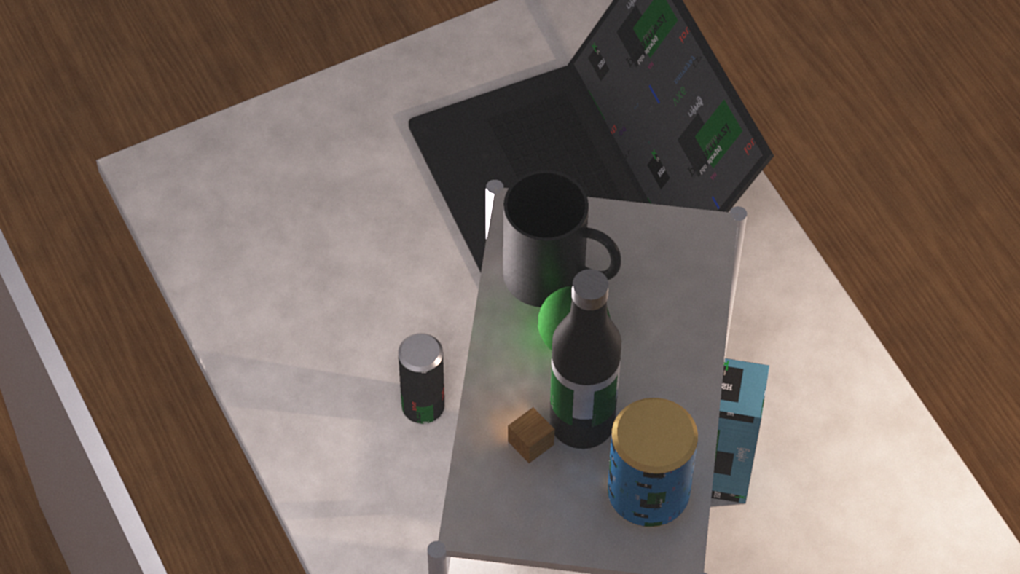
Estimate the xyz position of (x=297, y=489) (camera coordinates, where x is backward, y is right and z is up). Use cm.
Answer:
(-296.4, -25.4, -24.2)

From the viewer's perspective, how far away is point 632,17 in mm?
3187

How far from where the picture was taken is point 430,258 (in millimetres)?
3141

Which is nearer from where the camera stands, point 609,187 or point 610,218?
point 610,218

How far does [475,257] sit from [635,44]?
34.6 cm

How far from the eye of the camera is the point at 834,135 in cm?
424.9

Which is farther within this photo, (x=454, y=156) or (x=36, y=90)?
(x=36, y=90)

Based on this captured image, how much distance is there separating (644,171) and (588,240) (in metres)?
0.82

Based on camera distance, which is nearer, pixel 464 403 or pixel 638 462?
pixel 638 462

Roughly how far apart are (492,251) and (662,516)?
0.33 m

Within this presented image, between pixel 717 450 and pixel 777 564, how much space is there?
0.17m

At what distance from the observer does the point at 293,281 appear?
3.12 meters

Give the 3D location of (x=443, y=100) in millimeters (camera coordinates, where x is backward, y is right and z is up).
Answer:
(-3274, -88, 246)

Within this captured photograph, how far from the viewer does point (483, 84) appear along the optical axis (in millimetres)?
3289

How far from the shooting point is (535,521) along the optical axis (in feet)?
7.23

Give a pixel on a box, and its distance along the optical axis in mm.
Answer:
(738, 427), 2808 mm

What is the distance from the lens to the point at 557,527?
7.219 feet

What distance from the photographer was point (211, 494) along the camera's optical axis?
3.87 metres

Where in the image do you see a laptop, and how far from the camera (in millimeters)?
(604, 124), 3235 millimeters
